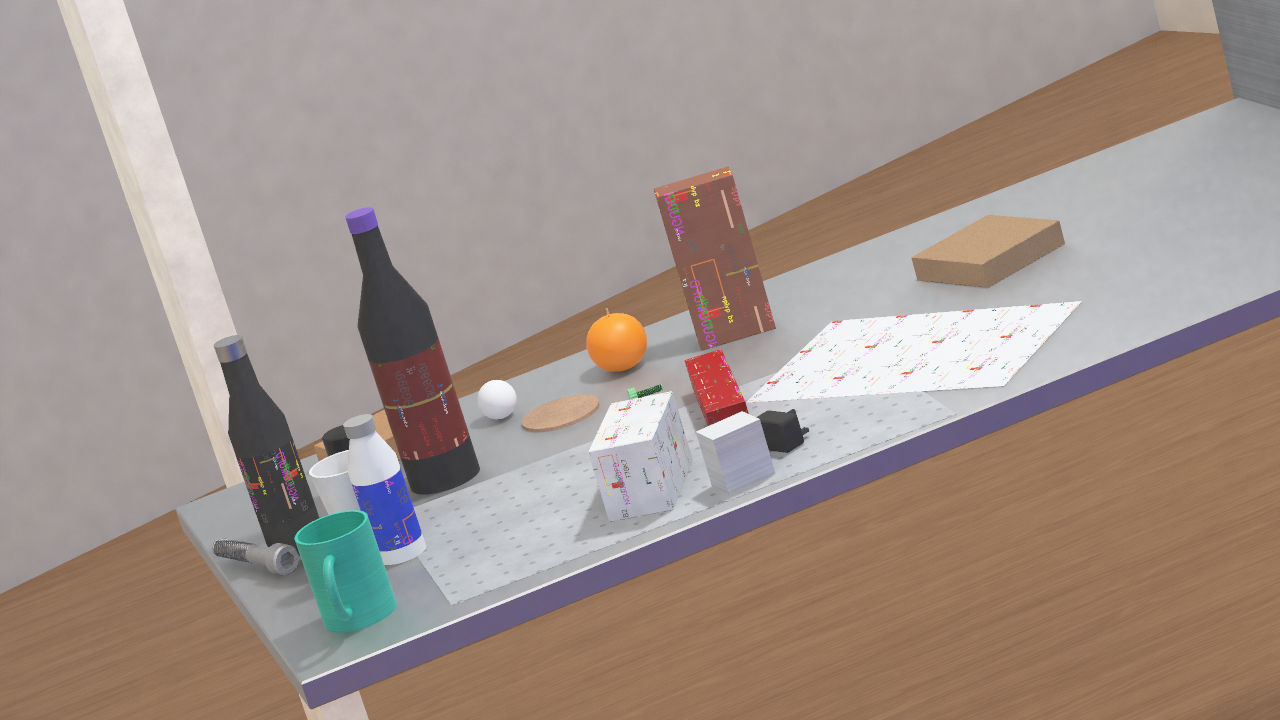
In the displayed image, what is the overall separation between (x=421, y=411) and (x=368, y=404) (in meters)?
3.308

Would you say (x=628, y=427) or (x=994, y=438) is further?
(x=994, y=438)

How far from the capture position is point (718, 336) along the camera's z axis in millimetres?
3498

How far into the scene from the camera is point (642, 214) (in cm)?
688.4

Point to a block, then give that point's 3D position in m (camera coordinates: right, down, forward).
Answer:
[735,452], at (0.092, 0.089, 3.075)

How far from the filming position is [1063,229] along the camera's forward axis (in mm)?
3544

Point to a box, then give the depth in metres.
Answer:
(640, 456), 3.068 metres

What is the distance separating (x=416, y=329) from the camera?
326.5cm

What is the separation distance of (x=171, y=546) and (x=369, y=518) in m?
3.093

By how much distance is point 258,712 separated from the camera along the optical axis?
528.5 cm

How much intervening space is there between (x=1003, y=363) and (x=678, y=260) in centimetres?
43.1

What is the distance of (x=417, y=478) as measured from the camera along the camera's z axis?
331.7 cm

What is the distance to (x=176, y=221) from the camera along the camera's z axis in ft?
14.200

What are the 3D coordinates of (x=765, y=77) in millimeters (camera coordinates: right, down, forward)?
(275, -620, 7015)

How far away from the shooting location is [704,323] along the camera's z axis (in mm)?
3493

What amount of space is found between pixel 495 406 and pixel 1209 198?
0.814 metres

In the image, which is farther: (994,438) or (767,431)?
(994,438)

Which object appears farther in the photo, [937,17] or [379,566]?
[937,17]

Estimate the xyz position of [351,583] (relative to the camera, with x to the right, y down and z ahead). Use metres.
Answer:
(-0.272, 0.210, 3.010)
